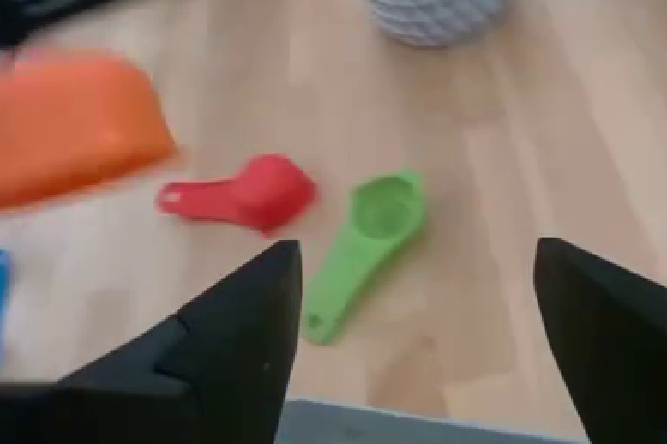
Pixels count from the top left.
Left or right: where is the orange cup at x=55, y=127 relative to the jaws?
Answer: left
What distance along the pointing axis separates the jaws from the orange cup? In inches, please. Just the number.
Answer: 3.1
